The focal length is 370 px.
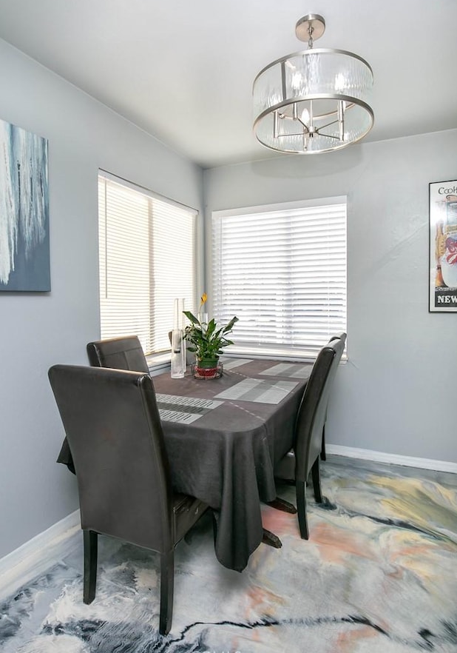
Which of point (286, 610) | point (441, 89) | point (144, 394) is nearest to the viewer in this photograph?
point (144, 394)

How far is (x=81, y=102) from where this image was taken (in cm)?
224

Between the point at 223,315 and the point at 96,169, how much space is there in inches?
71.0

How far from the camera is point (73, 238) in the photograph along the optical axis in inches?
86.7

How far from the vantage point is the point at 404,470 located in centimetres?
288

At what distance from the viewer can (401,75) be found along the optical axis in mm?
2090

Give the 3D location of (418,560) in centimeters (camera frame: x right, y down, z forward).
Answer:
(97, 119, 188)

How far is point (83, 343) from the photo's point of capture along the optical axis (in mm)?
2283

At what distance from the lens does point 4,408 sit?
6.02ft

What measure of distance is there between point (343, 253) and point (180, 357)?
1.67 m

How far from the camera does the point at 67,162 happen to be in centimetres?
215

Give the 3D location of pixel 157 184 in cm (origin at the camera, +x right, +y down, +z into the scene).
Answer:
(-57, -114, 298)

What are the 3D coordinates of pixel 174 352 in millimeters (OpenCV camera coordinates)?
(-364, 177, 2484)

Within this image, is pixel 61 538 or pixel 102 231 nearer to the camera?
pixel 61 538

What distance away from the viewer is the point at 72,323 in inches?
87.1

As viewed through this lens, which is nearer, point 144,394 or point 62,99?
point 144,394

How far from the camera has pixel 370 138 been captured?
2.92 meters

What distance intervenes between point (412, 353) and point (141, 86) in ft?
8.77

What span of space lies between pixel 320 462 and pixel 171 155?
2860 millimetres

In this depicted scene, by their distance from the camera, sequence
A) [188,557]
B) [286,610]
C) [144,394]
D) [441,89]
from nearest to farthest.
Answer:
1. [144,394]
2. [286,610]
3. [188,557]
4. [441,89]

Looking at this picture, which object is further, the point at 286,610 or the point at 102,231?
the point at 102,231

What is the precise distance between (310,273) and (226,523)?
2.38 m

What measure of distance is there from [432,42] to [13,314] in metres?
2.48
